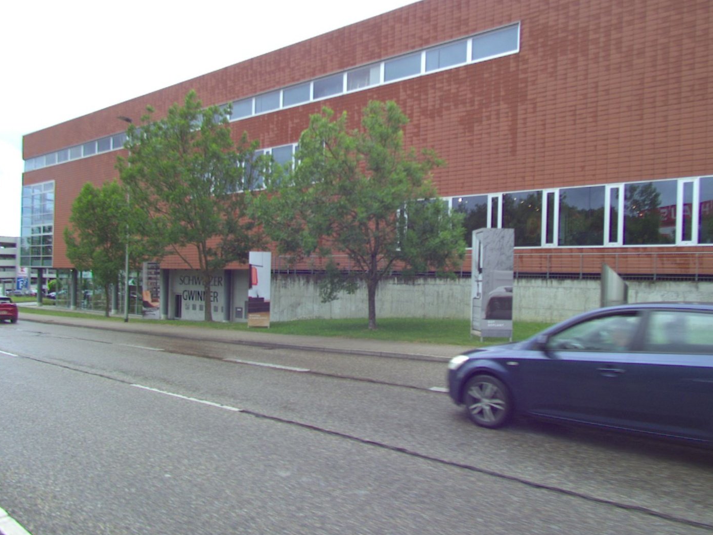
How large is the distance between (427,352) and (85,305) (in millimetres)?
47697

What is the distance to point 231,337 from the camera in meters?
17.6

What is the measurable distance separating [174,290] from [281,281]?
15.8 metres

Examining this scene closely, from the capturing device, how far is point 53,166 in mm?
49228

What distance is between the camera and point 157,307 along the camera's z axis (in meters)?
26.9

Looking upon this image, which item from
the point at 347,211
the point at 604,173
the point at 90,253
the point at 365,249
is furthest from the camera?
the point at 90,253

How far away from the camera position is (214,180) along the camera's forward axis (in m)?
22.0

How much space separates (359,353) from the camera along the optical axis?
13378mm

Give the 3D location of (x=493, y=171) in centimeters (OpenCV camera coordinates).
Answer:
(638, -436, 2420)

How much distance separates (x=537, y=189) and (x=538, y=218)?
18.6ft

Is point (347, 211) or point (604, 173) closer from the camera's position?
point (347, 211)

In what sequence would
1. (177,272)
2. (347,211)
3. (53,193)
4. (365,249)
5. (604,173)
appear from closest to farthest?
(347,211) → (365,249) → (604,173) → (177,272) → (53,193)

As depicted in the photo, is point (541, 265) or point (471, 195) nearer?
point (541, 265)

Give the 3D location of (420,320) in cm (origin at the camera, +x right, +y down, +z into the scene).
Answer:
(271, 220, 2169)

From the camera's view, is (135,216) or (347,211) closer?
(347,211)

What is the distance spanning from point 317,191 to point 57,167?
4273 cm

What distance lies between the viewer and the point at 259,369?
20.7 m

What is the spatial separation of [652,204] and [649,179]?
15554 mm

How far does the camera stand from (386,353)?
12899 mm

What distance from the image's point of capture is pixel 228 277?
1440 inches

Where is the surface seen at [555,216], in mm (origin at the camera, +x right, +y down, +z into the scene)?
(8660, -2126, 22553)

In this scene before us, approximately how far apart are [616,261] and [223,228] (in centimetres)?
1751

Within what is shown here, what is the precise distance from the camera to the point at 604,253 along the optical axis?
21.4 metres
